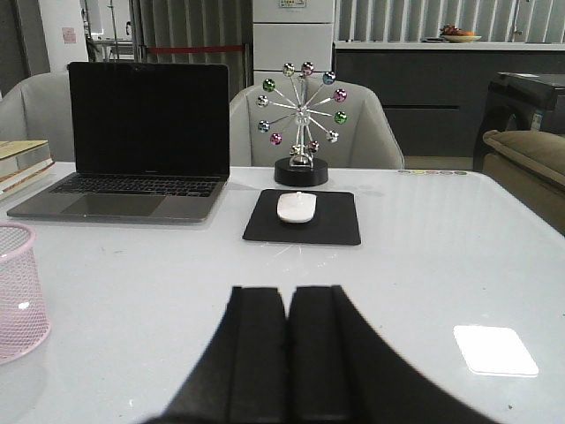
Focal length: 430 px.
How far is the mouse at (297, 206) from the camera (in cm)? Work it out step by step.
Physical size: about 5.5 cm
Opposite edges: (277, 205), (314, 208)
Size in the image = sqrt((314 - 277)^2 + (208 - 205)^2) = 37 px
Distance = focal length * physical size / size in the image = 430 * 5.5 / 37 = 63.9 cm
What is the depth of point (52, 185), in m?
0.797
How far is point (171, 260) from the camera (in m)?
0.552
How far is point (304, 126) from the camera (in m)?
0.792
